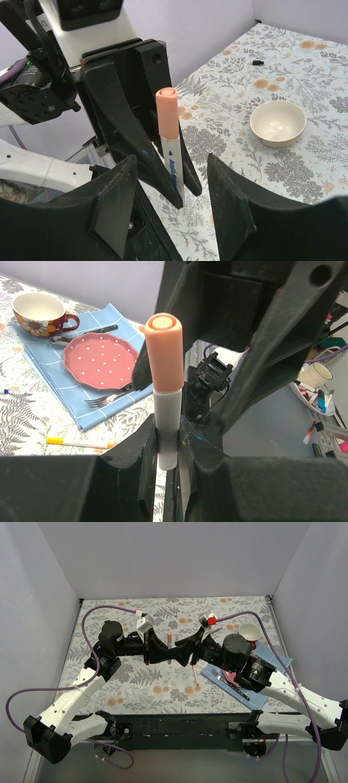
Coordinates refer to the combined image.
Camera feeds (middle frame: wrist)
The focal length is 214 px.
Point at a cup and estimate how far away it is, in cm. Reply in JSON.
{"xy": [38, 321], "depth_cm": 47.7}
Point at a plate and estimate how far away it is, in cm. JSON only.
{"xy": [101, 359], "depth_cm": 56.6}
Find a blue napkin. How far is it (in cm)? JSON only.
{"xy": [49, 364], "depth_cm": 50.5}
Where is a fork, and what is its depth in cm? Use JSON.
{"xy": [109, 400], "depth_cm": 50.8}
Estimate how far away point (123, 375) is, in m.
0.560
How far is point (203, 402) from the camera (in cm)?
60.6
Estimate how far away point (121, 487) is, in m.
0.048
